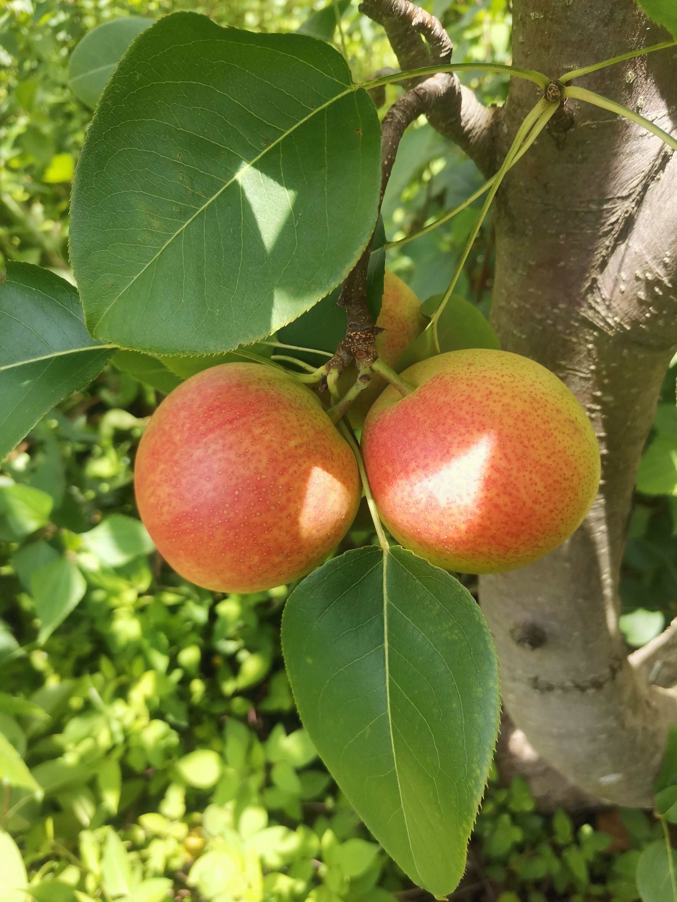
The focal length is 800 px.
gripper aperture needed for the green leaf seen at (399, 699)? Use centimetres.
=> 5.5 cm
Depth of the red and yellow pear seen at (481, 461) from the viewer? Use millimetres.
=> That's 211 mm.
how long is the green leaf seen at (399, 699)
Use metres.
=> 0.097 m or so.
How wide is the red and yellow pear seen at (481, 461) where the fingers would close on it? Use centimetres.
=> 6.6 cm
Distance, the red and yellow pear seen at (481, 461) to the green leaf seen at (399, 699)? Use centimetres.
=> It comes to 7.0 cm.
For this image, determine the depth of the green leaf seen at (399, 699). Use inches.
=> I'd estimate 8.7 in.
